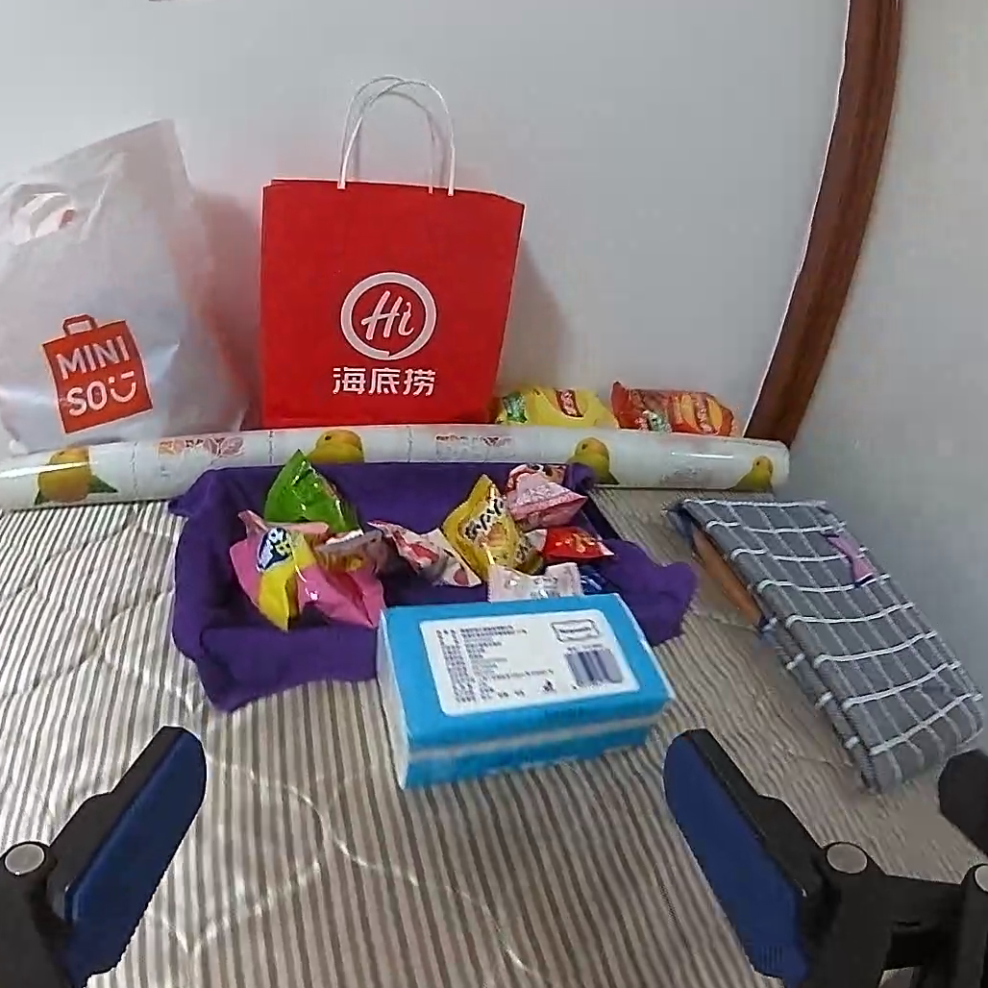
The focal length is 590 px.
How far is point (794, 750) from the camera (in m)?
0.35
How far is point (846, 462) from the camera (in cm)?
65.5
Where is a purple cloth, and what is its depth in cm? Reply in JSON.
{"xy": [273, 662], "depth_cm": 34.1}
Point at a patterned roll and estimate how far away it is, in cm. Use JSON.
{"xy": [388, 456], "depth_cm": 51.5}
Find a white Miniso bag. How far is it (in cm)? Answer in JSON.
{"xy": [90, 335], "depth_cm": 40.5}
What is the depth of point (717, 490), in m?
0.63
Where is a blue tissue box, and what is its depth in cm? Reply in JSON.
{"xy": [523, 662], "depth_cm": 31.6}
